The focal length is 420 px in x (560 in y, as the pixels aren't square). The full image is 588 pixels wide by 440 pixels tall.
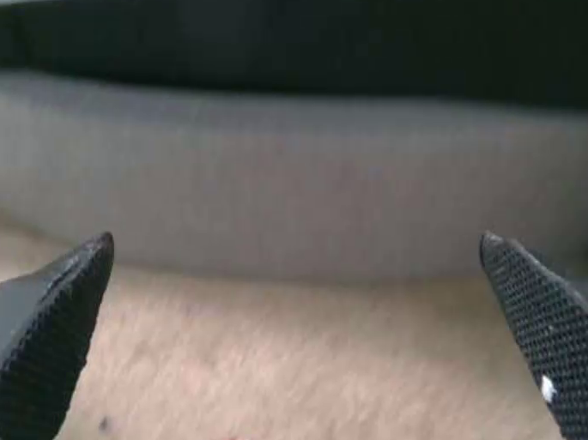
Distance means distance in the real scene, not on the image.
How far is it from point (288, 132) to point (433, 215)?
0.183 metres

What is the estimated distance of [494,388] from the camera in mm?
496

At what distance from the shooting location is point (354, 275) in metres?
0.535

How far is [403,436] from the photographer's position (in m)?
0.456

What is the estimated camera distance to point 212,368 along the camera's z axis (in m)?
0.483

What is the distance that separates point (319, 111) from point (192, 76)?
0.387 feet

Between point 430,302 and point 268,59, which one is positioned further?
point 430,302

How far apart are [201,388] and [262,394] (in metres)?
0.070

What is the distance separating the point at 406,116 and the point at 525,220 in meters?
0.189

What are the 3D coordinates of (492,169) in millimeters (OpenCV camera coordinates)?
(197, -38, 436)

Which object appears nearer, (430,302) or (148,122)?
(148,122)

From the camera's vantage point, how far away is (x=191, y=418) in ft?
1.464

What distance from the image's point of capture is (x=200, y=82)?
37.4cm

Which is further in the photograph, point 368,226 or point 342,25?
point 368,226

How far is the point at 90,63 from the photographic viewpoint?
0.363m

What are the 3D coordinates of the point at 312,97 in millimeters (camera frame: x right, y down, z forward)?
(16, -83, 383)

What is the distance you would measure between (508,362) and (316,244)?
25.7cm

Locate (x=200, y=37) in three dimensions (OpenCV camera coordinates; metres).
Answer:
(-0.079, -0.114, 0.345)

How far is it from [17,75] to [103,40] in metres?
0.103

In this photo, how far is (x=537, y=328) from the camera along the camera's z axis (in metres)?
0.099

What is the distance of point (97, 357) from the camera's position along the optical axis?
47.5 cm
